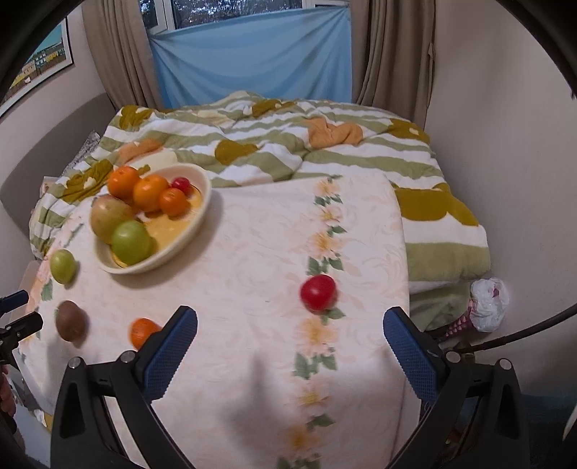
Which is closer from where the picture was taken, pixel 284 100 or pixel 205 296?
pixel 205 296

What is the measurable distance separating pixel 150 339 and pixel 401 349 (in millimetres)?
111

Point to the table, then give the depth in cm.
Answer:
(252, 360), 17.4 cm

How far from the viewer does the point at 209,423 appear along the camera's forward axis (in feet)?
0.453

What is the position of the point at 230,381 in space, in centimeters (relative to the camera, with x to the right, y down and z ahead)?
(-5.1, 11.8, 16.3)

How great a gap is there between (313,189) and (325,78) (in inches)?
49.33

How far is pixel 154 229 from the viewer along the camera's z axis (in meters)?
0.266

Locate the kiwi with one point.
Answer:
(70, 320)

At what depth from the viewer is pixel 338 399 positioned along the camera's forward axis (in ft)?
0.488

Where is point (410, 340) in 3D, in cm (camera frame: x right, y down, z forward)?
(5.1, 4.0, 7.7)

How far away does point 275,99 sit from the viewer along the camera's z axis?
1.006 meters

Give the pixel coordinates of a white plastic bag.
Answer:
(489,303)

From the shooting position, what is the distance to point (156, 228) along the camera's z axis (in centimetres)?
26.7

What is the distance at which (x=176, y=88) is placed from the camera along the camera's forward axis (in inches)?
45.07

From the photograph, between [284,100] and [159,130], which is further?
[284,100]

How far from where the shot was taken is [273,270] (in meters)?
0.227

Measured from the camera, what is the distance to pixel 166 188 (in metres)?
0.273

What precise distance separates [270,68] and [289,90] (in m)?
0.201

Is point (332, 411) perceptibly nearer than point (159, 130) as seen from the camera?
Yes

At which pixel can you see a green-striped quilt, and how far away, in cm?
(289, 144), 63.8 cm

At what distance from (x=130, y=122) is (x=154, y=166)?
50.5 cm

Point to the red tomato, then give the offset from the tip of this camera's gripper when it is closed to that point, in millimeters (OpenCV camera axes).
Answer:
(318, 293), offset (24, 4, 58)
